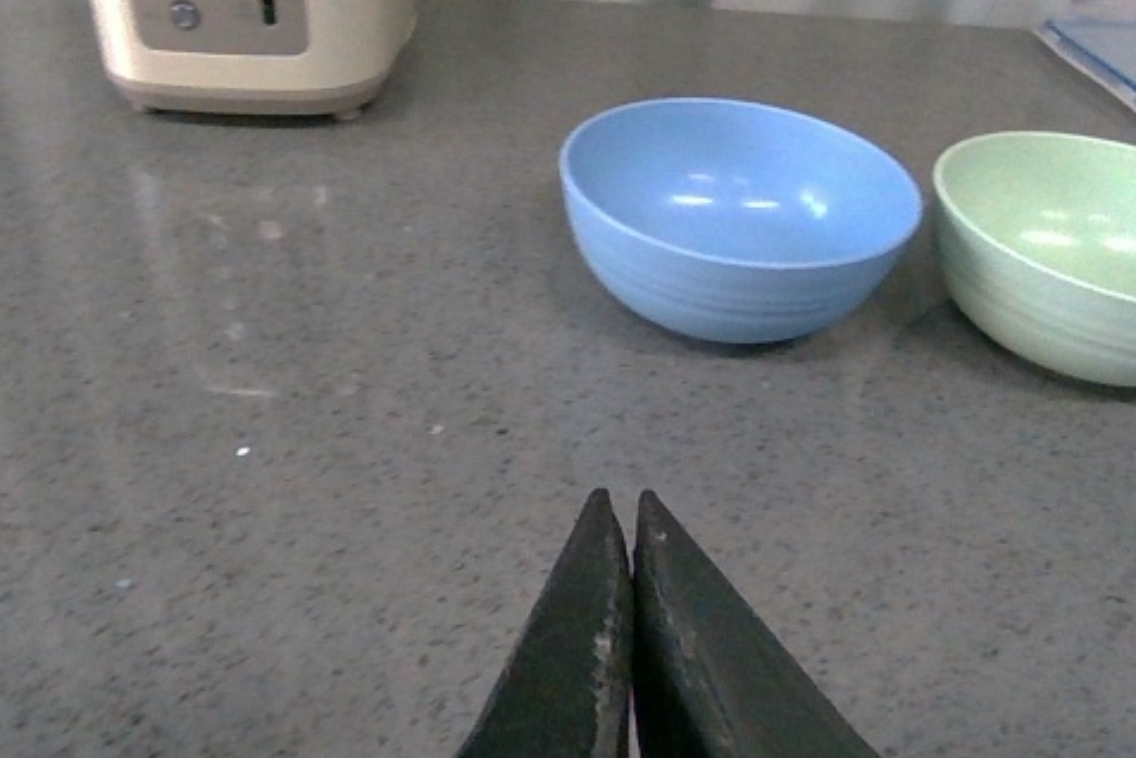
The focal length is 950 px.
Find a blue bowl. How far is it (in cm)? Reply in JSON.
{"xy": [741, 222], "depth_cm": 40.4}
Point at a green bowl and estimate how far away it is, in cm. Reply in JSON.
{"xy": [1118, 263], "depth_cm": 38.9}
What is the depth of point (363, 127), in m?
0.508
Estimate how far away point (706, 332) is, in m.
0.337
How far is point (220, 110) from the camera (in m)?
0.489
